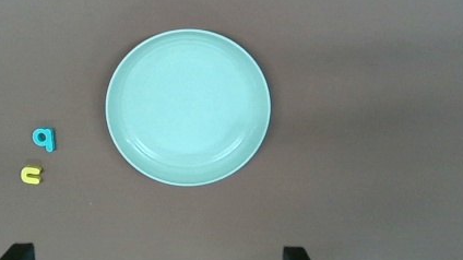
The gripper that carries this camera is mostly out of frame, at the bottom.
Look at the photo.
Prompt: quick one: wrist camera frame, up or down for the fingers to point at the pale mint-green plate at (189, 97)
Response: up

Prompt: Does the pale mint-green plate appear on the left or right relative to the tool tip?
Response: right

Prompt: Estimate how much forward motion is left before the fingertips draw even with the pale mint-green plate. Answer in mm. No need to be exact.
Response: 367 millimeters

